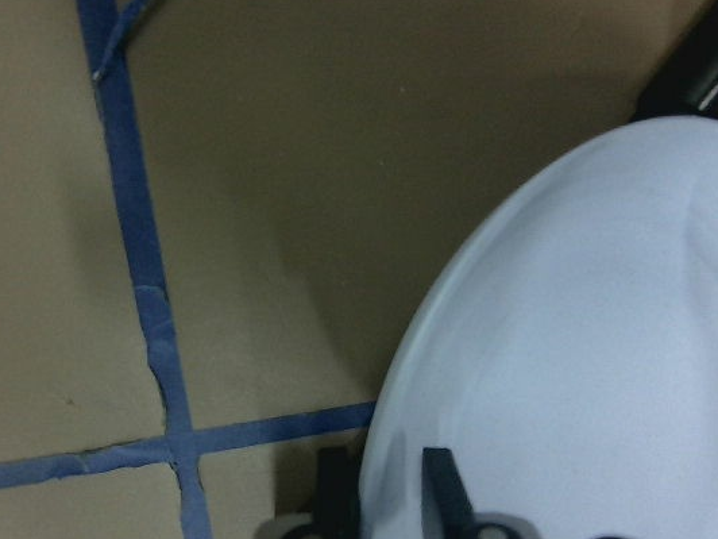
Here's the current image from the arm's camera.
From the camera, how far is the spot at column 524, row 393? Approximately 7.3 in.
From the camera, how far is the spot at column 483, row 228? Approximately 6.3 in.
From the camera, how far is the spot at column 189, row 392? Approximately 8.0 in.
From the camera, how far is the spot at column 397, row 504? Approximately 6.2 in.
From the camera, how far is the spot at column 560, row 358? Approximately 7.3 in.
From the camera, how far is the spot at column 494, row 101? Approximately 7.6 in.
